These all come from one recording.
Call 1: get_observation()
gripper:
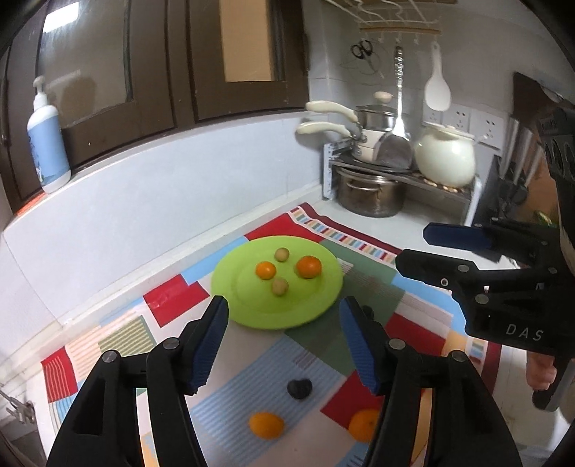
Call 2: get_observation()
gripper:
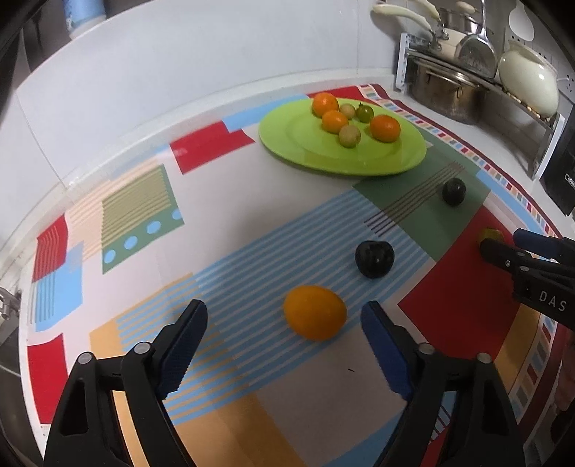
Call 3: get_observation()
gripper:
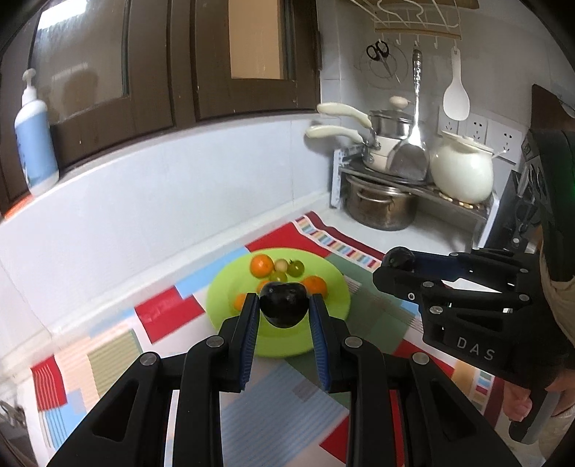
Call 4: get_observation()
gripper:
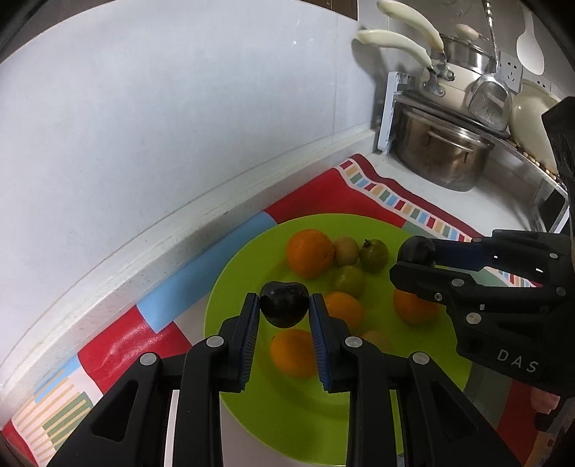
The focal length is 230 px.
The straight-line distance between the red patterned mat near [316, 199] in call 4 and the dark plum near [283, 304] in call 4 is 0.169 m.
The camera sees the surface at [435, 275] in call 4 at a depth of 0.098 m.
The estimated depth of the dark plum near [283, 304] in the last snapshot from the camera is 0.112 m.
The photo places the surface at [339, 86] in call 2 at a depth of 0.364 m.
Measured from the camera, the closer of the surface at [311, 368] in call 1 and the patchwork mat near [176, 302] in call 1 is the surface at [311, 368] in call 1.
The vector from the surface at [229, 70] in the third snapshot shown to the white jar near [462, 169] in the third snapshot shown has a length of 0.481 m.
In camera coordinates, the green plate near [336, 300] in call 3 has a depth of 0.319 m.
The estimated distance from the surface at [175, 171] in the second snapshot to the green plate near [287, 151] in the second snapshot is 0.147 m.
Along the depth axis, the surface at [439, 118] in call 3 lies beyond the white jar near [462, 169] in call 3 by 0.131 m.
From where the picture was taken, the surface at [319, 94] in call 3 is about 0.528 m away.
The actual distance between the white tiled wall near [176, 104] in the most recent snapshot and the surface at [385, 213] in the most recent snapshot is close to 0.248 m.
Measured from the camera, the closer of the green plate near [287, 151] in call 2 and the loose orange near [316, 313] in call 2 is the loose orange.
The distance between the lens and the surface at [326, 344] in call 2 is 0.128 m.
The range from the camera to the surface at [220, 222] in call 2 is 0.197 m.
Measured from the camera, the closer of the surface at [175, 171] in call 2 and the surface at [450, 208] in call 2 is the surface at [450, 208] in call 2.
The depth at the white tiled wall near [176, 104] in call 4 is 0.129 m.
